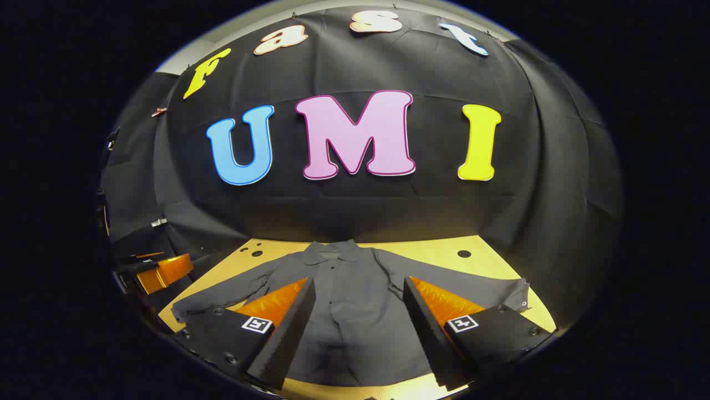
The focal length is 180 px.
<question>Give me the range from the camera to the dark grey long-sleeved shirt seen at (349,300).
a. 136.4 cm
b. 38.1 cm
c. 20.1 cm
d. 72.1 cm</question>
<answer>b. 38.1 cm</answer>
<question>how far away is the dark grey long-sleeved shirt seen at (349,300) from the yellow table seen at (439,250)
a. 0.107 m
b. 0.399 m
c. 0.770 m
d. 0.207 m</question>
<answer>b. 0.399 m</answer>
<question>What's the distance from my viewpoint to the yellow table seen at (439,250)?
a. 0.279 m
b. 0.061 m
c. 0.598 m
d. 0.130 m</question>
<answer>c. 0.598 m</answer>
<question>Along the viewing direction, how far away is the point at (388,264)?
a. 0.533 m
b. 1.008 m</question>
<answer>a. 0.533 m</answer>
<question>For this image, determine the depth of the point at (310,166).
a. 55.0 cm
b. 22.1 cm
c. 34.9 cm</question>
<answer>a. 55.0 cm</answer>
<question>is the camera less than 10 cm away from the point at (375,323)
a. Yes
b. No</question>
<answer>b. No</answer>
